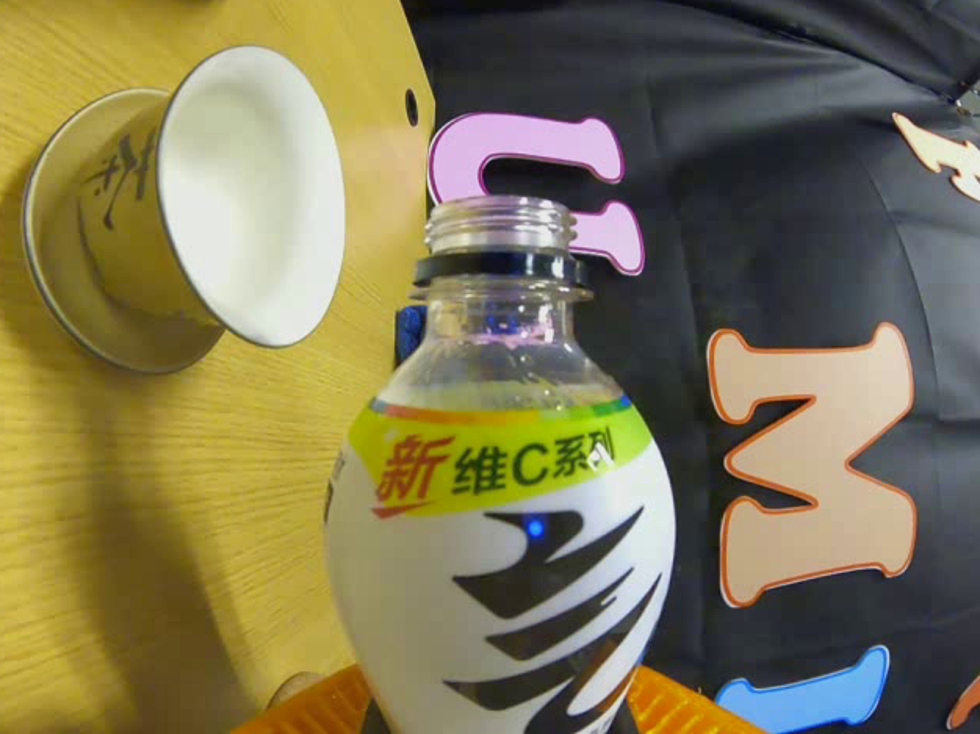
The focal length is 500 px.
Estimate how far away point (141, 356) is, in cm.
11.9
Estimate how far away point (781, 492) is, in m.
0.58
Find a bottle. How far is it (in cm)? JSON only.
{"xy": [501, 493], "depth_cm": 6.3}
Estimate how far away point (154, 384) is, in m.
0.15
